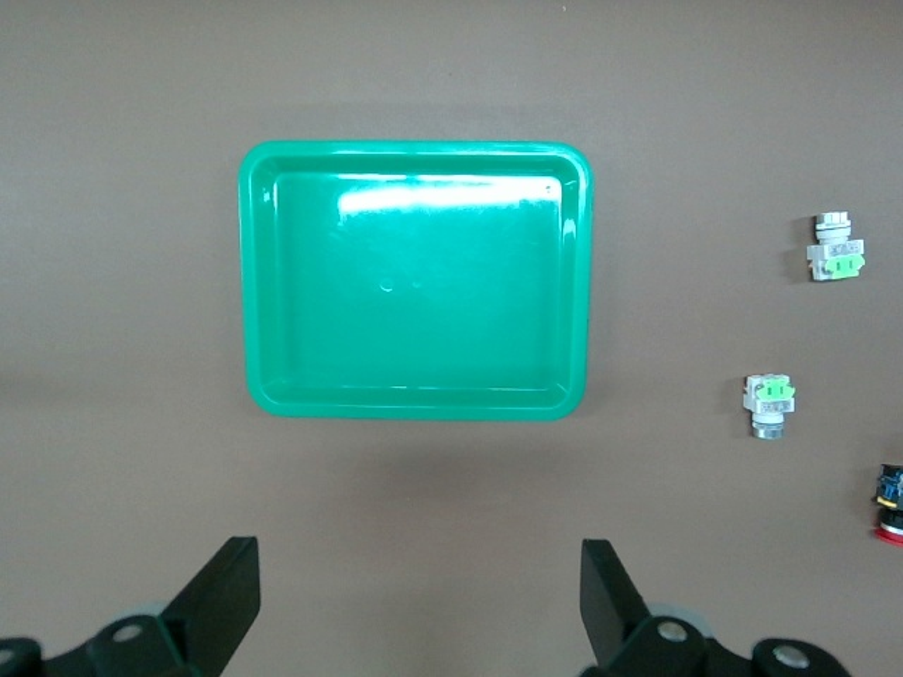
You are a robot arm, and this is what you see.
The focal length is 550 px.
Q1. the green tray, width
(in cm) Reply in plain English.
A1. From the image, the width of the green tray is estimated at 32.9 centimetres.

